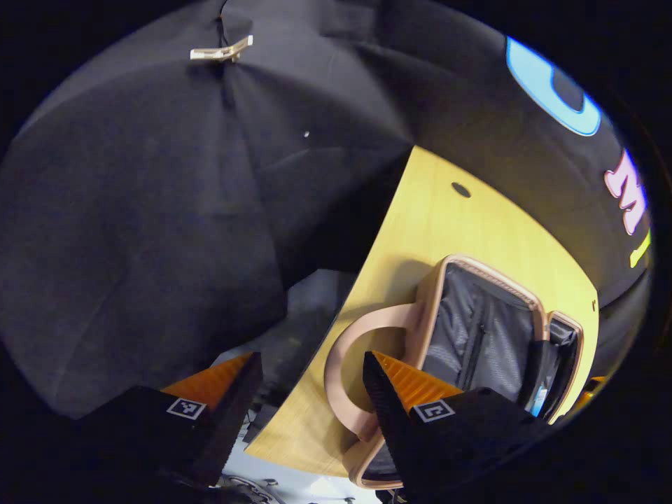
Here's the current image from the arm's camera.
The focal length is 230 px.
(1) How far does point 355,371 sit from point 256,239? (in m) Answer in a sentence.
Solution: The vector from point 256,239 to point 355,371 has a length of 0.372 m.
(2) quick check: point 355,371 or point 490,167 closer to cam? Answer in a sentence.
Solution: Depth-wise, of point 355,371 and point 490,167, the nearer is point 355,371.
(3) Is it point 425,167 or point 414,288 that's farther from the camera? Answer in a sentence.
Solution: Of point 425,167 and point 414,288, the one sitting further away is point 425,167.
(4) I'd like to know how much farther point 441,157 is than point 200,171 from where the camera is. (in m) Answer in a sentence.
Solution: The depth of point 441,157 exceeds that of point 200,171 by 0.234 m.
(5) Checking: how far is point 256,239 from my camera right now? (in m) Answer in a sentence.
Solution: Looking through the camera, point 256,239 is about 0.474 m away.
